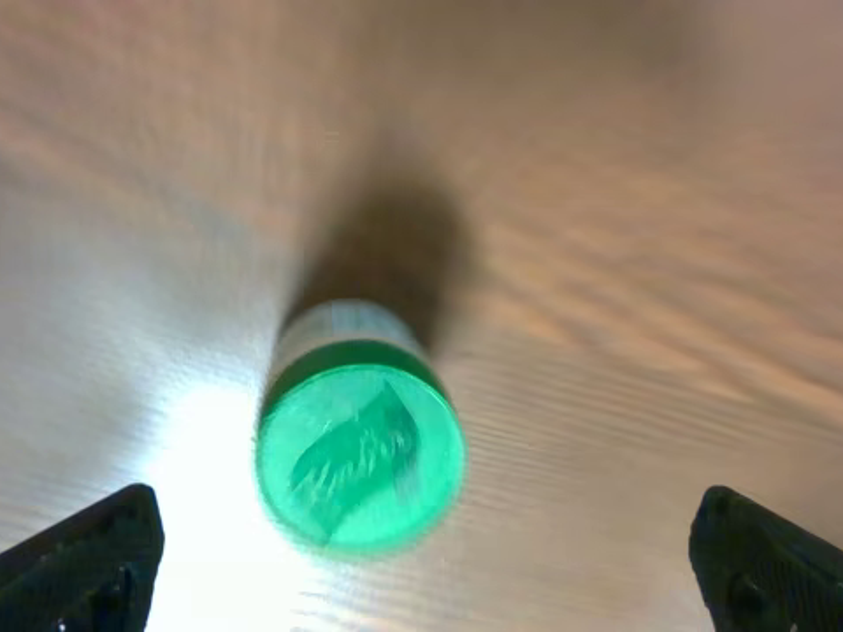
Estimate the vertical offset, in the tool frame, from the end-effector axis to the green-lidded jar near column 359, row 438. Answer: 1.2 in down
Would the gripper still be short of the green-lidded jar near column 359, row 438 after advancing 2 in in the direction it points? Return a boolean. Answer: true
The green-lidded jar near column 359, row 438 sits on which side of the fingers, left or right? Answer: left
